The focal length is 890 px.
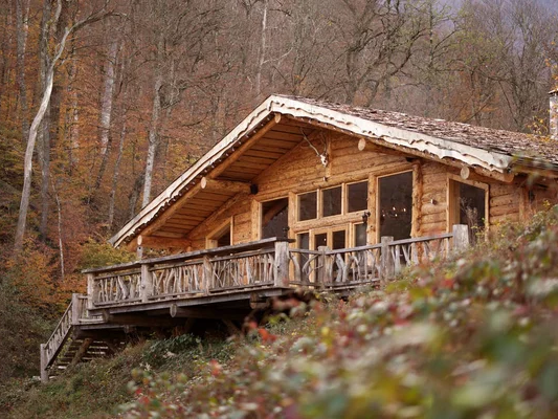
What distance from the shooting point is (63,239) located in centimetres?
3416

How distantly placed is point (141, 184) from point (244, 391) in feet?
110

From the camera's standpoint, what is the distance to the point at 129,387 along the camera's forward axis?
888 cm

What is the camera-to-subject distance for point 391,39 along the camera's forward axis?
121 feet

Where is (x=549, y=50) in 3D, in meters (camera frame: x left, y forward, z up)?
(-6.48, 21.37, 3.81)

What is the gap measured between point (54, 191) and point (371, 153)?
19494 mm

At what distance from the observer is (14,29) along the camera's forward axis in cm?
4181

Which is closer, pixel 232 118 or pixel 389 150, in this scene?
pixel 389 150

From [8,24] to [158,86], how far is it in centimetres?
1104

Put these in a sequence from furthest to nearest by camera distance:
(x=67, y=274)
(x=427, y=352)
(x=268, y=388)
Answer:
(x=67, y=274) → (x=268, y=388) → (x=427, y=352)

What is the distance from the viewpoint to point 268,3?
143ft

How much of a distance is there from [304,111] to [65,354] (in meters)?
11.3

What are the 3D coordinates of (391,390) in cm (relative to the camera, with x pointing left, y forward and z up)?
(-45, 357, -72)

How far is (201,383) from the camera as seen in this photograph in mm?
9663

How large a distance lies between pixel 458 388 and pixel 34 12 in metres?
43.5

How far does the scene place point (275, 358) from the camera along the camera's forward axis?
28.1ft

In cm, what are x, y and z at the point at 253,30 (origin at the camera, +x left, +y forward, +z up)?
(121, 4289, 857)

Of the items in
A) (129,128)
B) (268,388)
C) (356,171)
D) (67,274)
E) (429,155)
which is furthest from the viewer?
(129,128)

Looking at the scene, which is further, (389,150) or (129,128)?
(129,128)

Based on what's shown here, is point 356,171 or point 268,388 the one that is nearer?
point 268,388

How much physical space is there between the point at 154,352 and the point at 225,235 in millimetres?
4151

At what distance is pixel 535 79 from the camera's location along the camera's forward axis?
3817 cm

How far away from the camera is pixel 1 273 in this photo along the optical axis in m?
30.9
